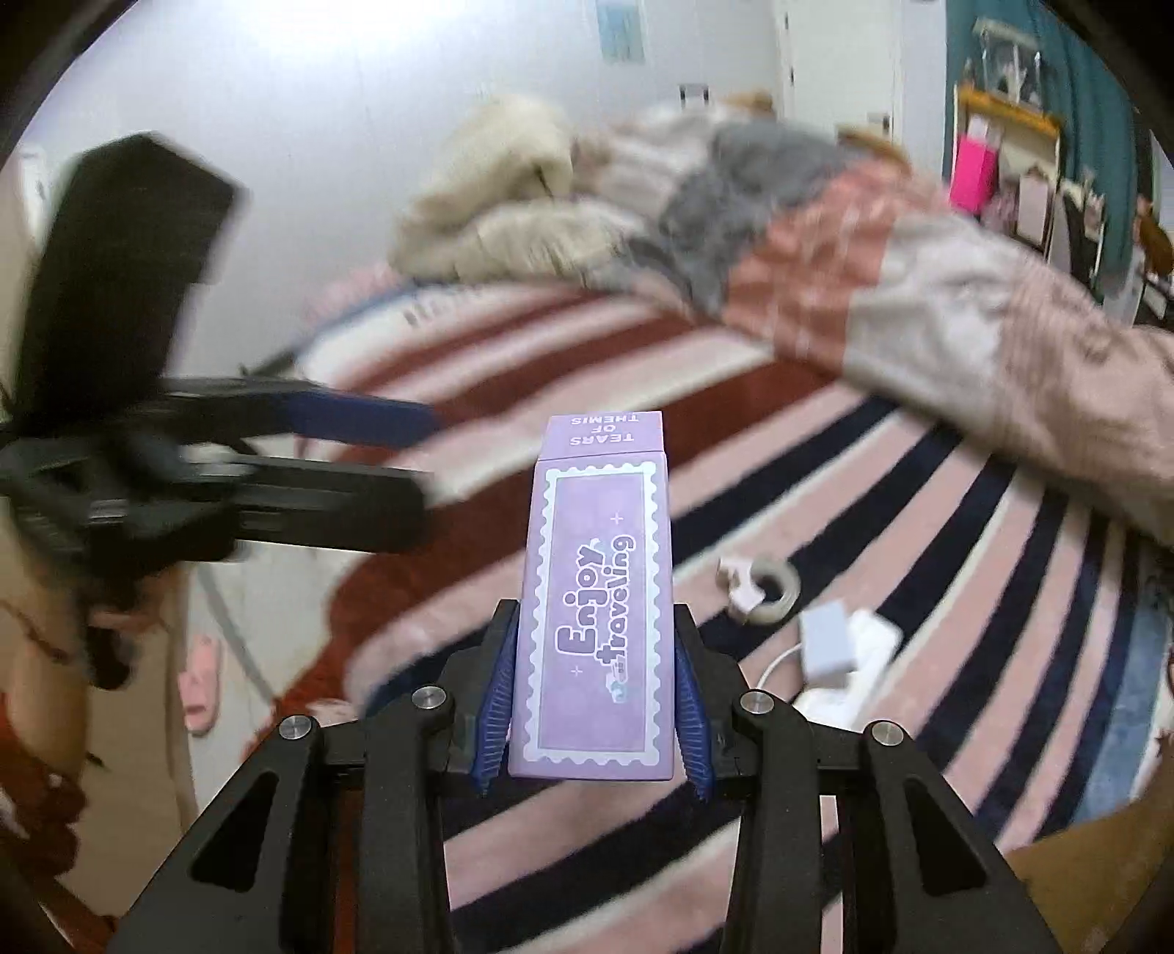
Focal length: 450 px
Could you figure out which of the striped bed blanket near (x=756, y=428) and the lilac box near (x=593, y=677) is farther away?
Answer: The striped bed blanket
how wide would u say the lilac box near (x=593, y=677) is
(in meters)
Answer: 0.034 meters
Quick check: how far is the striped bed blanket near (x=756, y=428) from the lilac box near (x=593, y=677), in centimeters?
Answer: 31.5 centimeters
